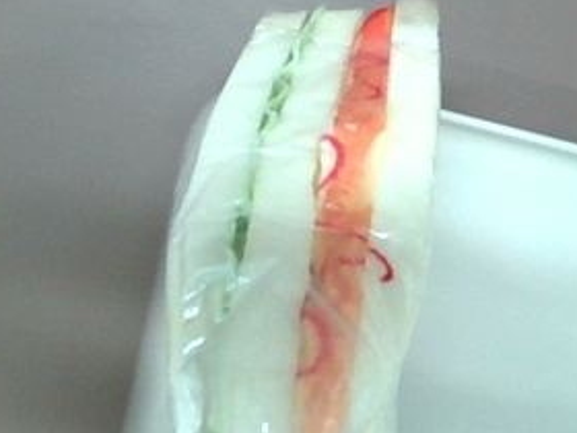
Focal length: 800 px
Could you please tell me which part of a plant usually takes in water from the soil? The roots usually take in water from the soil.
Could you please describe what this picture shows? A sandwich with white bread and layers of green and orange-red filling, wrapped in clear plastic, is seen close up in front of a pale white object and a plain grey-brown background.
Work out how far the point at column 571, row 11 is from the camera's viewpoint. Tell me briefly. 29.1 centimetres.
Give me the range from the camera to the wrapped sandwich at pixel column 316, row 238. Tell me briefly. 14.0 centimetres or so.
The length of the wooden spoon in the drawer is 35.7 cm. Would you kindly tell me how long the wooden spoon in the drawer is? The wooden spoon in the drawer is 35.7 cm long.
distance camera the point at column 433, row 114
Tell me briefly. Close to 15.8 centimetres.
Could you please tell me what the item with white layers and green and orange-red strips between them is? A wrapped sandwich
